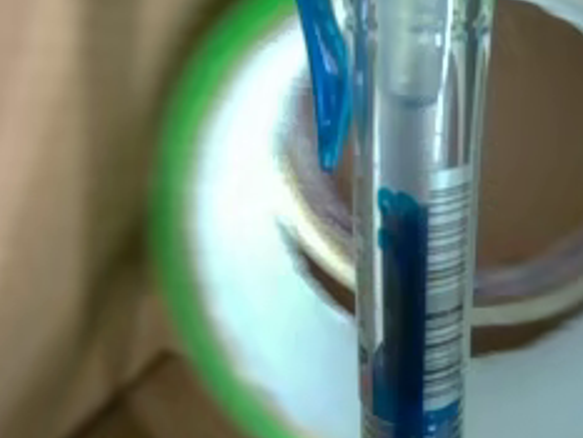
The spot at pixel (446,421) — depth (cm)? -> The camera is 7.8 centimeters from the spot at pixel (446,421).
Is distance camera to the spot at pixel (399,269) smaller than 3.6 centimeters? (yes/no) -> No.
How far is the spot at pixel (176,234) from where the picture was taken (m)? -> Approximately 0.131 meters.
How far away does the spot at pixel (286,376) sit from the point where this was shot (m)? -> 0.140 meters or so.
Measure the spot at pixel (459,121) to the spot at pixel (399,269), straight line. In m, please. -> Looks like 0.014 meters.
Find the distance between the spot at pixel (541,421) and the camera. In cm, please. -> 13.5 centimeters, roughly.
